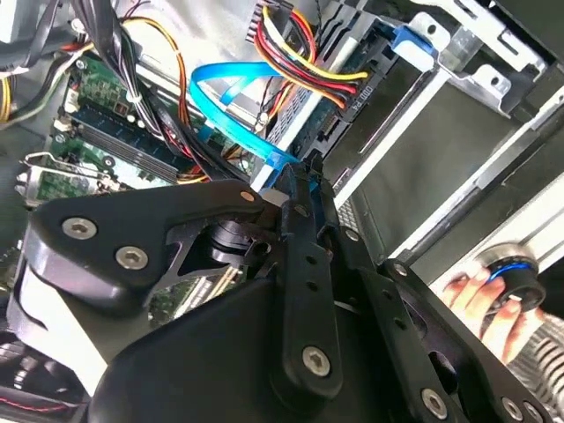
Measured in 3D, the distance from the dark plug located at [354, 96] to the spot at [186, 109] is 15.4 centimetres.
Measured in 3D, the distance from the spot at [324, 241] to the spot at [535, 249] is 39.0 centimetres.
Measured in 3D, the distance from the spot at [36, 283] to the spot at [91, 14] is 15.1 centimetres.
Measured in 3D, the distance from the spot at [145, 293] to the spot at [24, 385] is 30.9 centimetres.
